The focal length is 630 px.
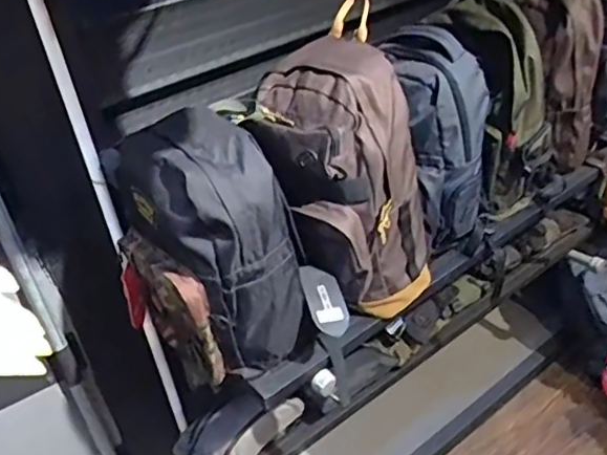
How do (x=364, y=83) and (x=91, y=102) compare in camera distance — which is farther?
(x=91, y=102)

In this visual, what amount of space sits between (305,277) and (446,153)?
359 mm

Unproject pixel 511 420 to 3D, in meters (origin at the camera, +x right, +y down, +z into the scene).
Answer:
(0.601, 0.560, 1.799)

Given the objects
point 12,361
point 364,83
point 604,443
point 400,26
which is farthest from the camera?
point 604,443

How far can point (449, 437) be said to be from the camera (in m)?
1.904

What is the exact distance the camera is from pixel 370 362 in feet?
4.506

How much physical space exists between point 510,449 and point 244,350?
105.5 cm

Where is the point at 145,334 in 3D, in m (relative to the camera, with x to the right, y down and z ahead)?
(-0.332, 0.225, 1.313)

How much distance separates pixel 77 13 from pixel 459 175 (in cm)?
73.1

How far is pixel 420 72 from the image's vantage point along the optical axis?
113.0cm

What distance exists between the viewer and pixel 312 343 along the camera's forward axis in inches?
42.29

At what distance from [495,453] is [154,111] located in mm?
1287

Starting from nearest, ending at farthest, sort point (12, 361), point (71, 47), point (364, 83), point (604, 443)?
point (12, 361) → point (364, 83) → point (71, 47) → point (604, 443)

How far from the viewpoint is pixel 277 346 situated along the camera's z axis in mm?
1034

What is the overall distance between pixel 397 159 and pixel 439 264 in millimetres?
307

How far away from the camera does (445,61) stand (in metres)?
1.121

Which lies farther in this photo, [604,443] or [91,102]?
[604,443]

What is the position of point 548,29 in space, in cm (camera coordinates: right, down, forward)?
(52.4, -42.2, 133.3)

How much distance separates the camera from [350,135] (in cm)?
97.0

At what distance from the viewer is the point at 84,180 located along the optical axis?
3.609ft

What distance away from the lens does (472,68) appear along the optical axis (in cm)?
112.6

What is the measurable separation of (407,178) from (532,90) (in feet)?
1.283
